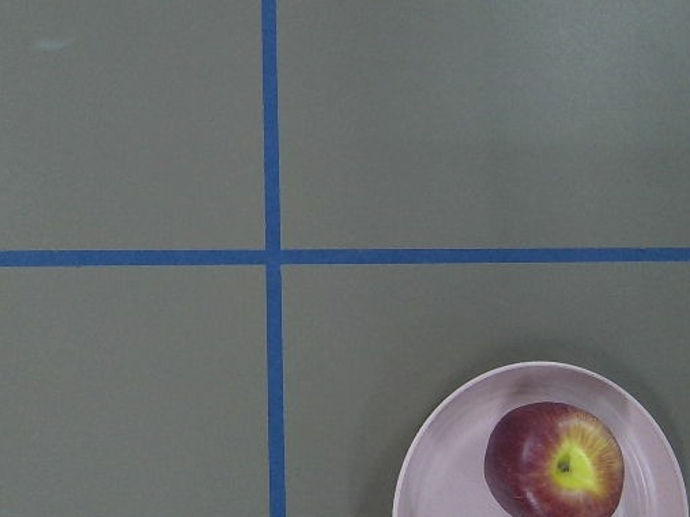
Check if pixel (x=176, y=504) is closer to camera than pixel (x=383, y=30).
Answer:
Yes
does pixel (x=535, y=343) exceed 10 inches in distance from the camera
Answer:
Yes
how far away is pixel (x=383, y=30) from pixel (x=357, y=414)
Reply in plain English.
Answer:
About 10.6 inches.
Depth estimate for pixel (x=357, y=414), please. Reply in plain English.
Answer:
About 16.3 inches.
Pixel (x=346, y=157) is less than 40 inches from camera, true?
Answer:
Yes
Camera distance of pixel (x=125, y=123)? Reply in plain English.
Answer:
Close to 16.6 inches.
What distance separates pixel (x=125, y=123) from pixel (x=535, y=343)? Reply in plain English.
Answer:
12.4 inches
